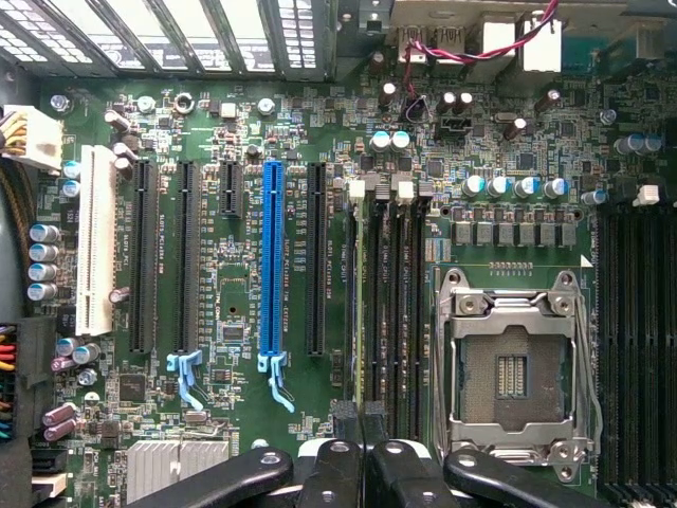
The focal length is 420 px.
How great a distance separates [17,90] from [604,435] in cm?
32.5

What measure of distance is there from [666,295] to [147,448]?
261 millimetres

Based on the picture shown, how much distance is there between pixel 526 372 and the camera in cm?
20.1

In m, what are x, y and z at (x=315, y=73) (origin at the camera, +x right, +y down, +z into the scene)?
(-0.010, -0.088, 0.198)

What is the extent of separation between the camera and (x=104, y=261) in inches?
7.54

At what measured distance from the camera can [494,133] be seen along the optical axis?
0.676 feet

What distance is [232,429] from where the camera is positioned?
0.198 meters

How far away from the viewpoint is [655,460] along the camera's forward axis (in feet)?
0.656

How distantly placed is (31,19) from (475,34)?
0.182 m

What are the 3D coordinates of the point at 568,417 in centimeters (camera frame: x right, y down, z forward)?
(11.2, 7.7, 20.0)

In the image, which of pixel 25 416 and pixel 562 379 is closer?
pixel 25 416

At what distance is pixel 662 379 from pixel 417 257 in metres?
0.136

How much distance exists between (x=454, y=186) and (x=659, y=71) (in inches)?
4.81

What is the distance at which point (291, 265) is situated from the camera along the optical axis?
20.2 cm

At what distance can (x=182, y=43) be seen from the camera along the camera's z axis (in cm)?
17.4

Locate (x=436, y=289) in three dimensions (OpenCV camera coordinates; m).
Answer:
(0.048, 0.015, 0.202)

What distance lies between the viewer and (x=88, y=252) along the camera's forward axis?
186mm

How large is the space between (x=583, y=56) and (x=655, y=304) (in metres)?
0.127

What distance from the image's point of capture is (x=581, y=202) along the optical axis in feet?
0.676
